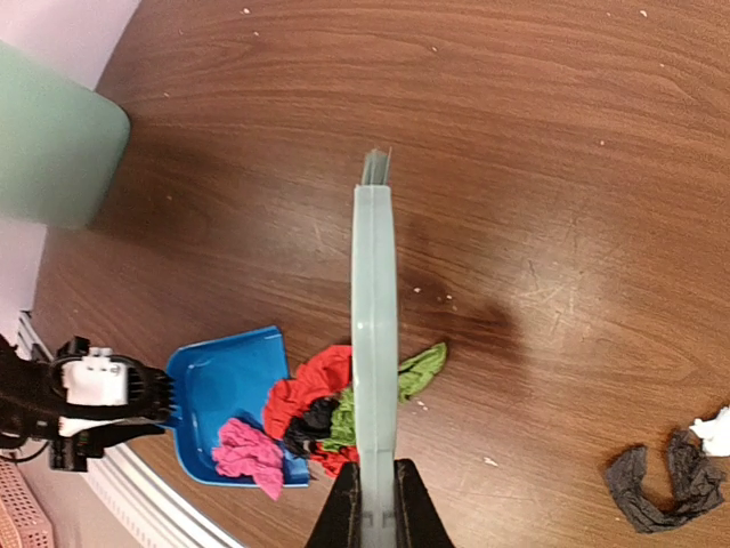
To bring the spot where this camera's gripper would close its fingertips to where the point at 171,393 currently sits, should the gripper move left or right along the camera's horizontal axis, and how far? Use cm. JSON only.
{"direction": "left", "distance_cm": 13.2}

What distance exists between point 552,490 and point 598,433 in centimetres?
4.7

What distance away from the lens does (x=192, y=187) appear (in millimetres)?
353

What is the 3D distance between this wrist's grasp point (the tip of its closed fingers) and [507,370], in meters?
0.159

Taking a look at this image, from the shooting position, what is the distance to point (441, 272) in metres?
0.251

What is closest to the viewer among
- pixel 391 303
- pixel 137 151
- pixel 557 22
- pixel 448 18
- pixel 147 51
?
pixel 391 303

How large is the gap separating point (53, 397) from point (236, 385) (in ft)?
0.494

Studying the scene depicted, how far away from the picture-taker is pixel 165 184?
0.372 meters

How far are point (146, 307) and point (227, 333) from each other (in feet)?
0.411

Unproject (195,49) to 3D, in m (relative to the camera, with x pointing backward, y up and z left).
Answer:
(-0.396, 0.277, 0.219)

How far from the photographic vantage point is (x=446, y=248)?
251 mm

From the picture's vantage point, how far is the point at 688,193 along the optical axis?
0.625 ft

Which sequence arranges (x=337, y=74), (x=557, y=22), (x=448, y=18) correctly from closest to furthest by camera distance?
(x=557, y=22), (x=448, y=18), (x=337, y=74)

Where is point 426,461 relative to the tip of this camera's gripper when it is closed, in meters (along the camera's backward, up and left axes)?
(-0.146, -0.074, -0.036)

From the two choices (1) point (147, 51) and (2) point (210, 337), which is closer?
(2) point (210, 337)

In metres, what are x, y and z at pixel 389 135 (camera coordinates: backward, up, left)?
(-0.277, 0.101, -0.014)

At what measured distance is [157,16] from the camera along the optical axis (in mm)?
464

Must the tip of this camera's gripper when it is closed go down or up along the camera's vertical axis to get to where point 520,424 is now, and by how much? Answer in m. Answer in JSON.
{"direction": "down", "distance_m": 0.041}

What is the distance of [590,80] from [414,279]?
194 millimetres

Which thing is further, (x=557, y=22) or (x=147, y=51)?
(x=147, y=51)

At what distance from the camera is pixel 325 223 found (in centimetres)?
28.8

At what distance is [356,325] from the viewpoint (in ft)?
0.273

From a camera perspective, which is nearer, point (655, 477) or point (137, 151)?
point (655, 477)

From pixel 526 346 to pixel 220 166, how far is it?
304mm

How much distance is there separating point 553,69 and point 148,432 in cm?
42.6

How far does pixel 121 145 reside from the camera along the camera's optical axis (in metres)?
0.413

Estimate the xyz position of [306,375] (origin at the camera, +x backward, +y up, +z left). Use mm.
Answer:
(-259, -71, 44)
